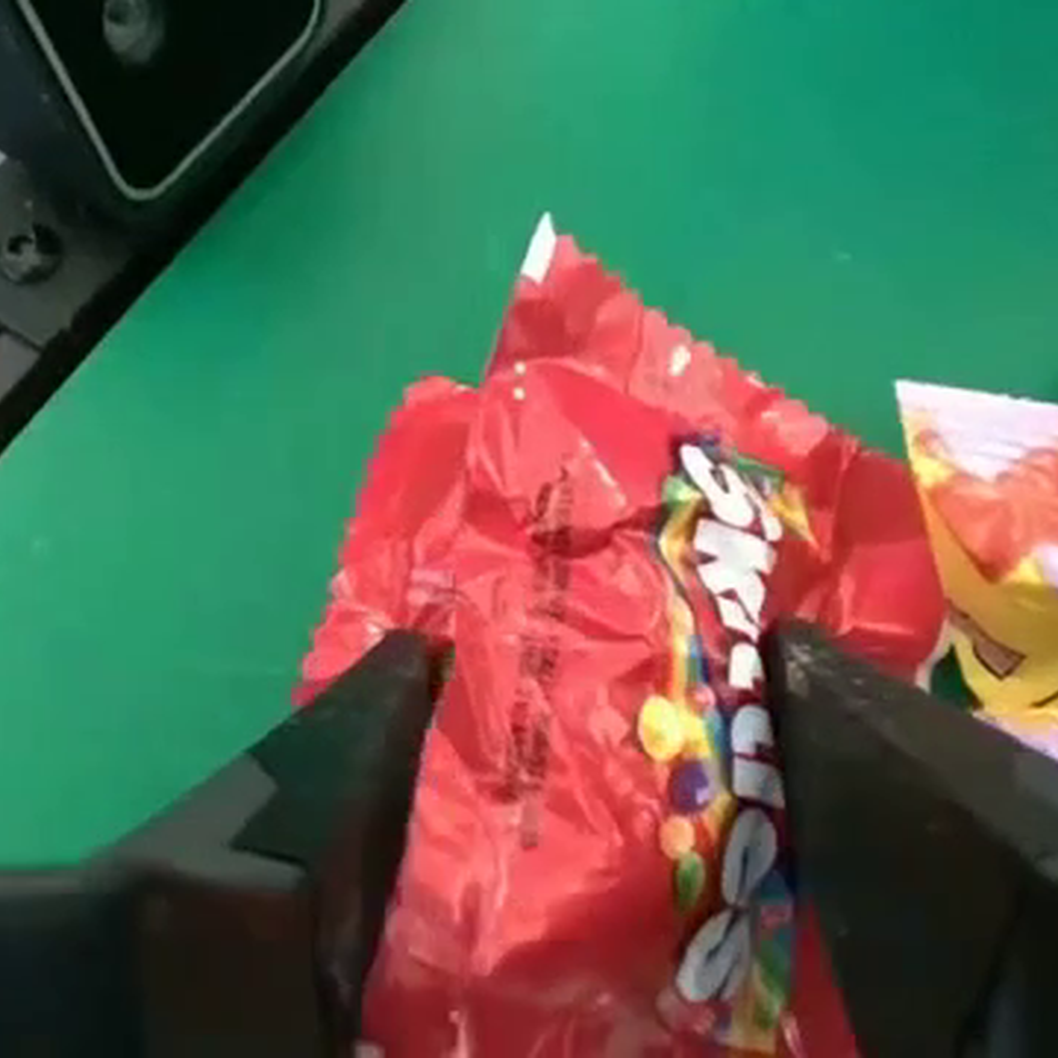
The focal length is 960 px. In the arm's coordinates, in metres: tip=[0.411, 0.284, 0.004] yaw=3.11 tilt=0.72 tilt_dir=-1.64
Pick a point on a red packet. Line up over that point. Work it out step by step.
Red packet: at (577, 648)
Spot straight below the gripper: (593, 685)
Gap right in the picture ≈ -0.004 m
Gap up in the picture ≈ 0.000 m
Picture right, in the arm's axes = (cos(yaw), sin(yaw)) = (cos(3.11), sin(3.11)) = (-1.000, 0.032)
Picture up, in the arm's axes = (-sin(yaw), cos(yaw)) = (-0.032, -1.000)
Move = gap right × picture right + gap up × picture up = -0.004 × (-1.000, 0.032) + 0.000 × (-0.032, -1.000) = (0.004, 0.000) m
Goal = tip + move = (0.411, 0.284) + (0.004, 0.000) = (0.415, 0.284) m
Length of the move = √(0.004² + 0.000²) = 0.004 m
Lined up before the move (within 0.02 m)? 0.004 < 0.02, so yes
